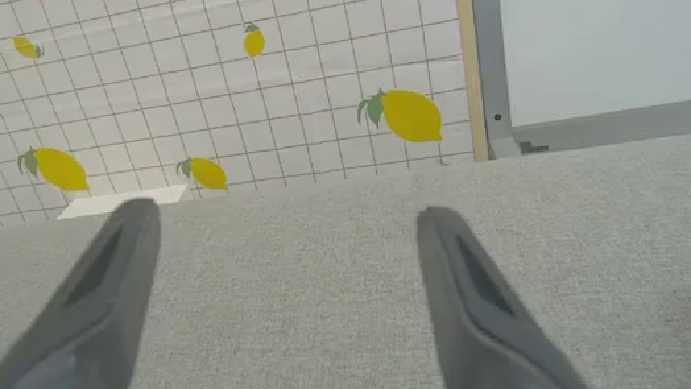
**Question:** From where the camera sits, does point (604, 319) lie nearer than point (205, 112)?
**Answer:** Yes

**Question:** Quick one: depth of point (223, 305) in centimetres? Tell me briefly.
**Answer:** Approximately 35.3 centimetres.

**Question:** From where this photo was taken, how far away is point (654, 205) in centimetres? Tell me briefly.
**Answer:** About 37.6 centimetres.

